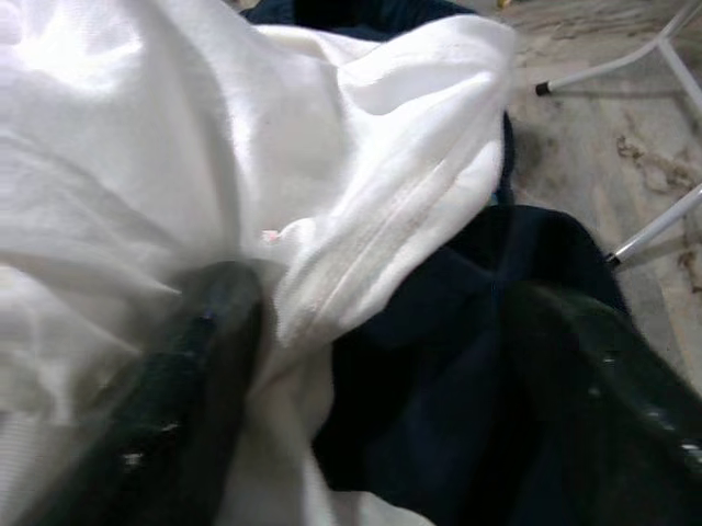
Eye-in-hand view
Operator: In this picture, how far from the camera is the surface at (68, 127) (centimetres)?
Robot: Roughly 8.1 centimetres
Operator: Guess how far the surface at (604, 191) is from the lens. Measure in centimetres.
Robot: Roughly 87.8 centimetres
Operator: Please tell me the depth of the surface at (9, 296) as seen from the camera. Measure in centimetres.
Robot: Roughly 6.9 centimetres
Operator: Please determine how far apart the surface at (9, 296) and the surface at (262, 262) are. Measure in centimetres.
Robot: Roughly 4.3 centimetres
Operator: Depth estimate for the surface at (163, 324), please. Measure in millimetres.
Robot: Roughly 73 millimetres
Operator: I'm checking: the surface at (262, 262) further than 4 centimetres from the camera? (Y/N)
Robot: Y
